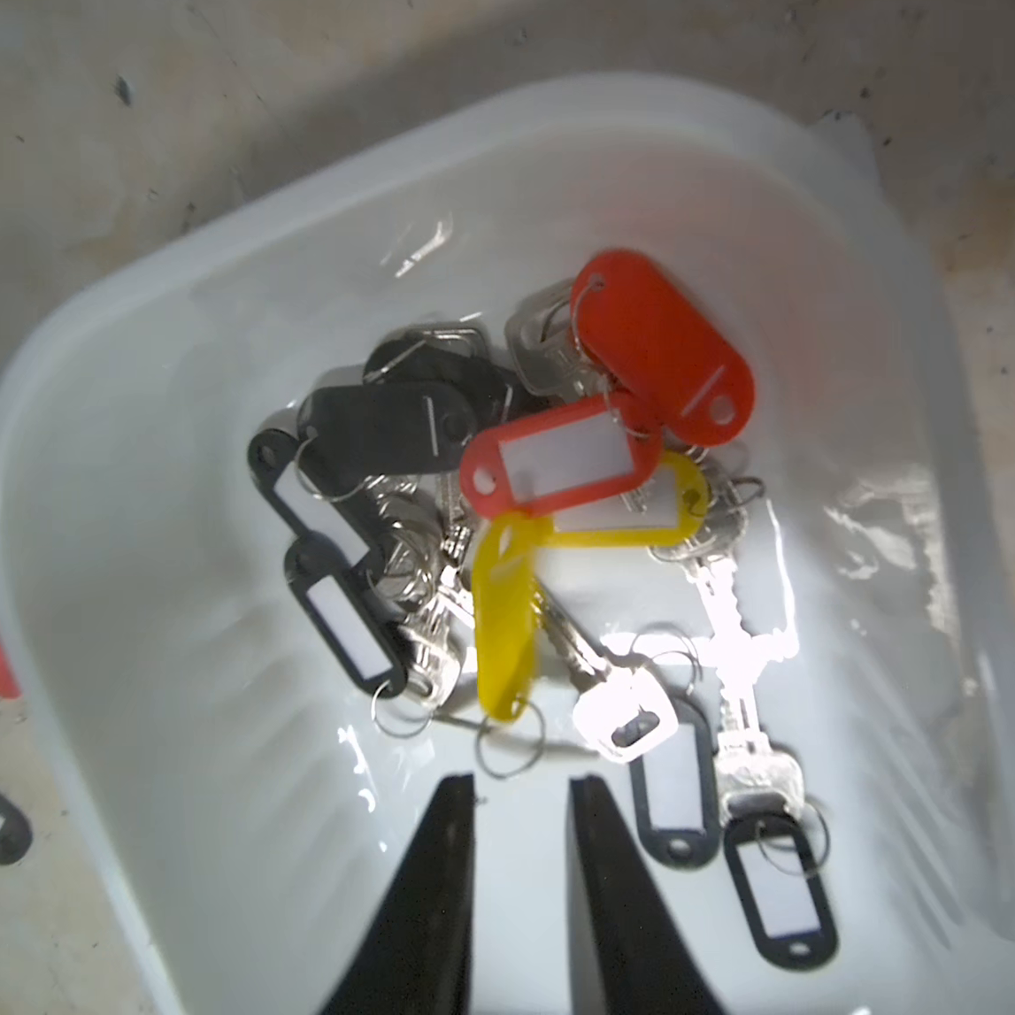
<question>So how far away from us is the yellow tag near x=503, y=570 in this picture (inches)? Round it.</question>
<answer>about 5 in</answer>
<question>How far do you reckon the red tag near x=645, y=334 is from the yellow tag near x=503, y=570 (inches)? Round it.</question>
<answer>about 2 in</answer>
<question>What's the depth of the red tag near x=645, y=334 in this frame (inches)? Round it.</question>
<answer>about 5 in</answer>
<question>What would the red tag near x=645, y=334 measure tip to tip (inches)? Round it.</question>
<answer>about 2 in</answer>
